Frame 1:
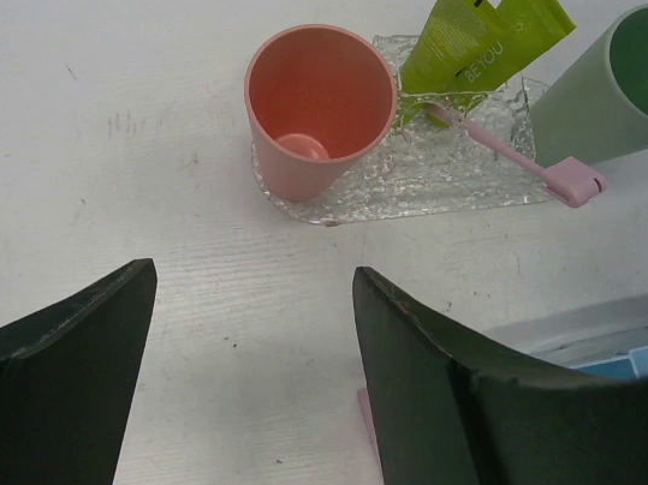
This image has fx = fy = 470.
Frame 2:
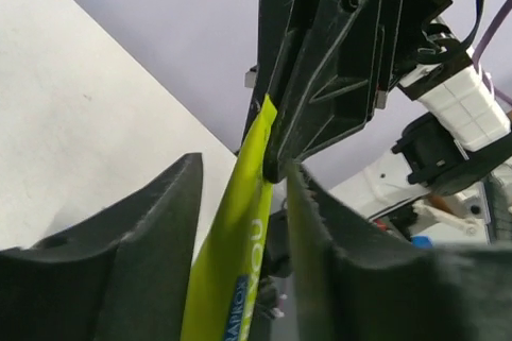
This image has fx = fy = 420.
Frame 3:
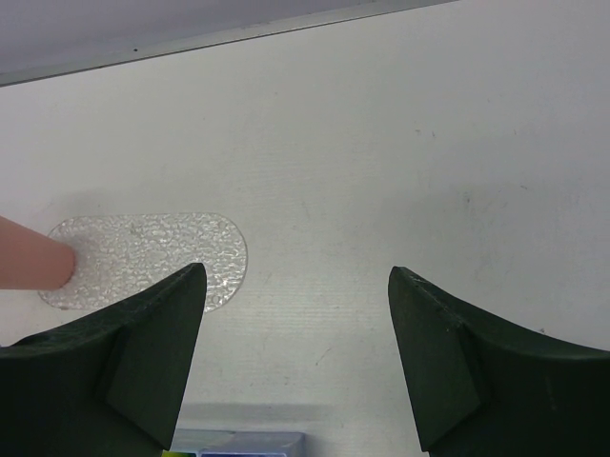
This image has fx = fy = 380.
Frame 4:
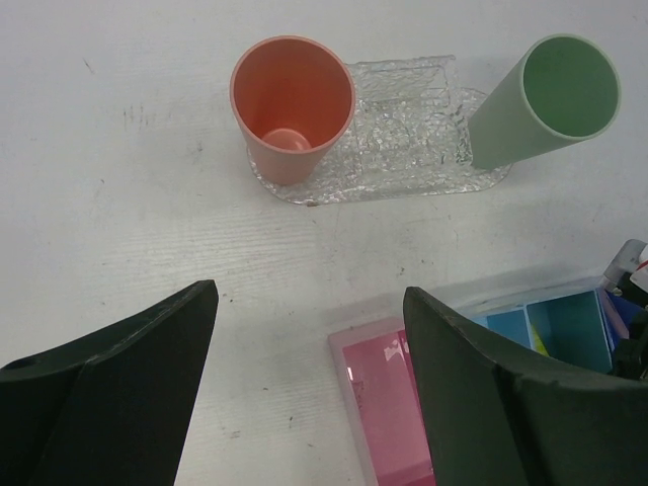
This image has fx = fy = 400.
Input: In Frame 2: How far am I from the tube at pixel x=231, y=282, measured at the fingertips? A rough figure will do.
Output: It measures 4 centimetres.
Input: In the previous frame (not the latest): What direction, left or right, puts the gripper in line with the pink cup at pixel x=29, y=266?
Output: Going by the photo, left.
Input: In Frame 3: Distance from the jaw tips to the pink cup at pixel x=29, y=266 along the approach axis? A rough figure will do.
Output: 15 centimetres forward.
